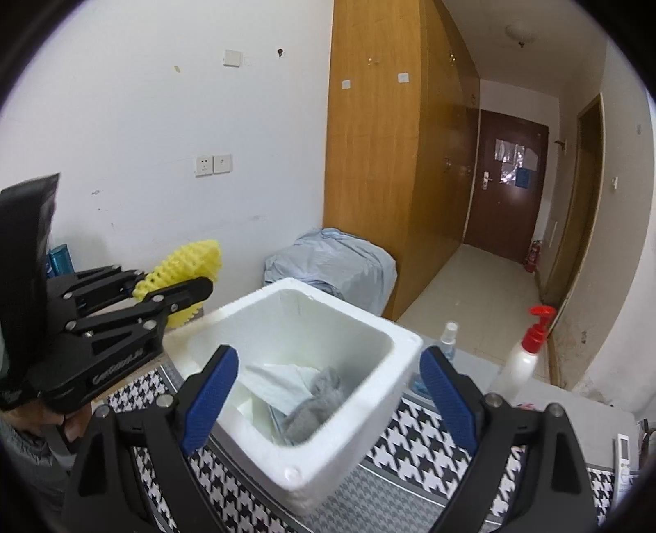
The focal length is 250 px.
1. By how much does the camera's distance to the surface at (252, 190) exceed its distance to the surface at (361, 443)? Answer in a sentence.
With the surface at (361, 443) set to zero depth, the surface at (252, 190) sits at 37.8 inches.
2. what is distance of the surface at (164, 415) to the camera
Answer in a sentence.
The estimated depth of the surface at (164, 415) from the camera is 2.4 inches.
3. Locate the checked mat and estimate the distance from the camera (inches).
(414, 443), 10.3 inches
